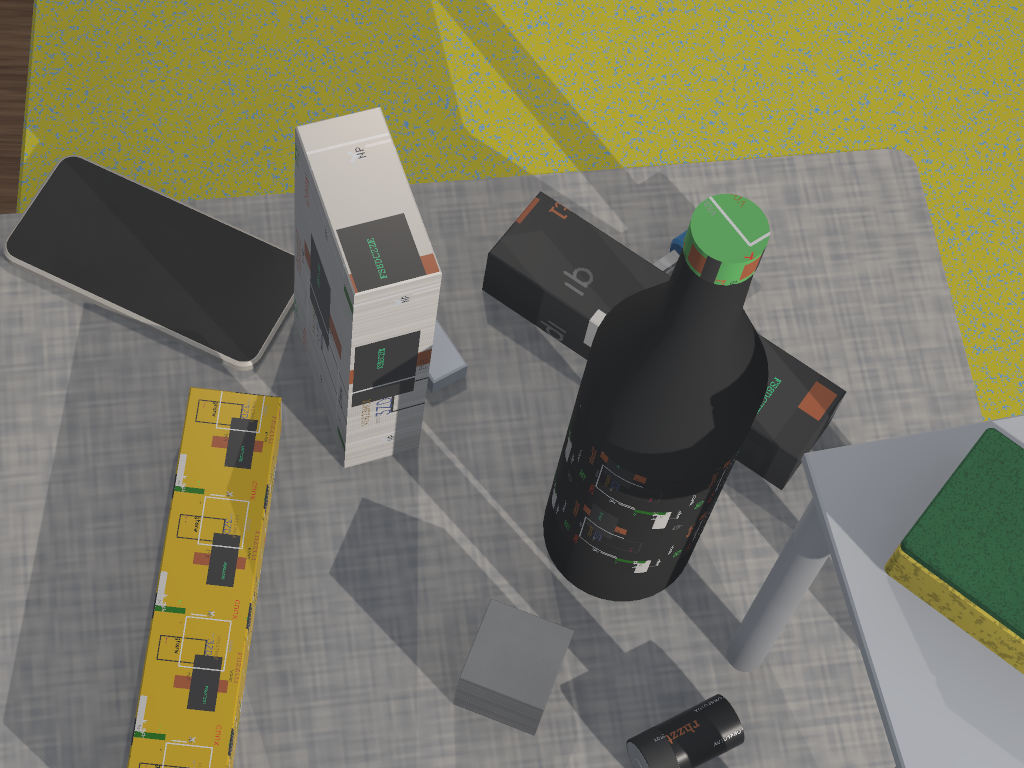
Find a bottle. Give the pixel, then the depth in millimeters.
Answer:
(661, 413), 870 millimeters

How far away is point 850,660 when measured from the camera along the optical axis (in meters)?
1.045

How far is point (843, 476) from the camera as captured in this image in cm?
84.7

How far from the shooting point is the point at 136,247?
1098 mm

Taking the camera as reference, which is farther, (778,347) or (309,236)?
(778,347)

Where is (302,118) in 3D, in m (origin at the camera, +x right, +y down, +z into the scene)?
(-0.113, -0.144, 1.152)

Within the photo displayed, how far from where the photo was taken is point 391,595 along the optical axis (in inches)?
40.84

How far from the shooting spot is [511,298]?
1.102 meters

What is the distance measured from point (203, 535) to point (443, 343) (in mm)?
165

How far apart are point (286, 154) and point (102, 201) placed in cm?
10.2

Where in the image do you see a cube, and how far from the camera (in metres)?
(512, 666), 0.984 metres

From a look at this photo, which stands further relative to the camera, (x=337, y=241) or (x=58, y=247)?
(x=58, y=247)

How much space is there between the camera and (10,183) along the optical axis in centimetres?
186.0

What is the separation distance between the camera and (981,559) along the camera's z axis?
2.634ft

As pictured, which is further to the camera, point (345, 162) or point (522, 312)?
point (522, 312)

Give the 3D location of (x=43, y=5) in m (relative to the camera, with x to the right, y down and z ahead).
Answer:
(-0.257, -0.208, 1.168)

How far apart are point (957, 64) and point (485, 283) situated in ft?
1.028

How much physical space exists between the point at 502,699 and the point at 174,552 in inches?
6.62

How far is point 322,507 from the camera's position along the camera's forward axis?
1.054 m
